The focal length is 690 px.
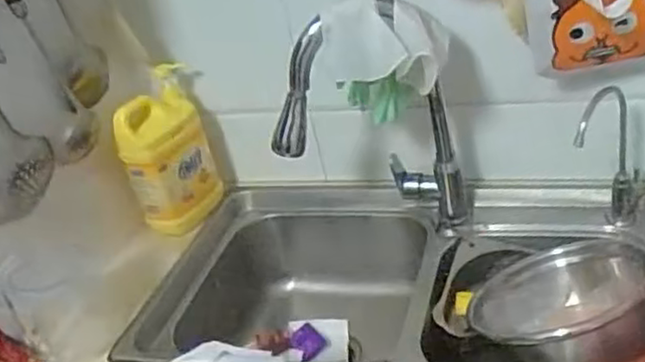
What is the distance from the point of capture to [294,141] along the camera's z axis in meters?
0.980

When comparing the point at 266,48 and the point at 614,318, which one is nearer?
the point at 614,318

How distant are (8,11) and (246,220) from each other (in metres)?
0.521

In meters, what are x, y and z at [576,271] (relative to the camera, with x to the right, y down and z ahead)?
(0.368, 0.132, 0.975)

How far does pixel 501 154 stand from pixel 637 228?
0.263 m

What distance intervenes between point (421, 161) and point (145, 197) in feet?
1.552

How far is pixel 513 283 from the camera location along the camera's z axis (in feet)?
3.345

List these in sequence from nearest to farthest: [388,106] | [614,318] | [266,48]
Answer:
[614,318] < [388,106] < [266,48]

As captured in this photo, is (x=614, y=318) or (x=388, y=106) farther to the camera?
(x=388, y=106)

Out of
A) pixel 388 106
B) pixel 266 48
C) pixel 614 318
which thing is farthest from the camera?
pixel 266 48

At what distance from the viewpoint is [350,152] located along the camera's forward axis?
1242 mm

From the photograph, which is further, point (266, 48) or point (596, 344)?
point (266, 48)

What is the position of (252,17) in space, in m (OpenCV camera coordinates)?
(-0.110, -0.264, 1.131)

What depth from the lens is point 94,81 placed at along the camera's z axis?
44.20 inches

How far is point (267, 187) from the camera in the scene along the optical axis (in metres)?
1.291

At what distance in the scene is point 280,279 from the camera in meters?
1.329

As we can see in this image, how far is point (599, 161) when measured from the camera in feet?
3.699

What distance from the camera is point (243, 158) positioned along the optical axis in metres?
1.287

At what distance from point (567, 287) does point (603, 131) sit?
0.914ft

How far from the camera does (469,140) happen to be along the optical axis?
1.185m

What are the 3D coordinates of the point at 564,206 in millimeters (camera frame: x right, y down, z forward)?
(397, 42, 1102)

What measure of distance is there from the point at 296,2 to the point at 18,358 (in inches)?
25.35

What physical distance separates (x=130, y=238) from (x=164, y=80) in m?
0.271
